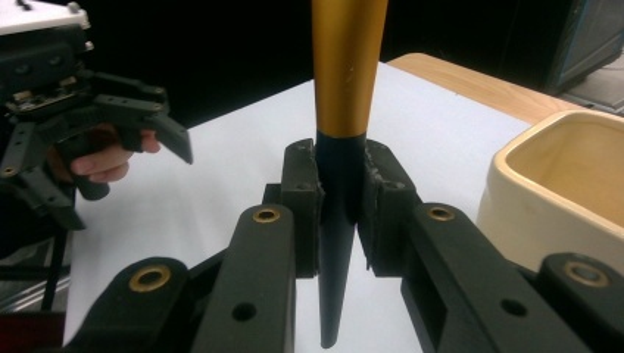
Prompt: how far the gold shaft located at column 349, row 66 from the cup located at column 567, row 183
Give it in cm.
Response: About 21.1 cm

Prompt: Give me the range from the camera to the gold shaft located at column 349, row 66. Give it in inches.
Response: About 2.9 in

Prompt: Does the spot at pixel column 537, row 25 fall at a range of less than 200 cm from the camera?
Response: Yes

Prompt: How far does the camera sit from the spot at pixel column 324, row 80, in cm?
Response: About 7.9 cm

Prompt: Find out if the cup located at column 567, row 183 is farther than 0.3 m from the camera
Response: No

